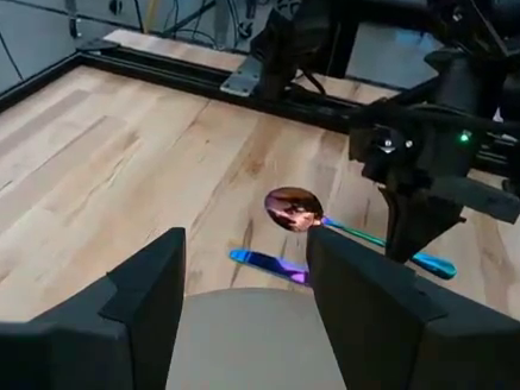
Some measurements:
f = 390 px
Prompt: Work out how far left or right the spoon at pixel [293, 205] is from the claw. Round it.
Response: 3 inches to the right.

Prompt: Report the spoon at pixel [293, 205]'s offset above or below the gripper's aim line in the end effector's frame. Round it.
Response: 5 inches down.

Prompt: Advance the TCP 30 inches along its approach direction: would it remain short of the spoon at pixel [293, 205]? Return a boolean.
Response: False

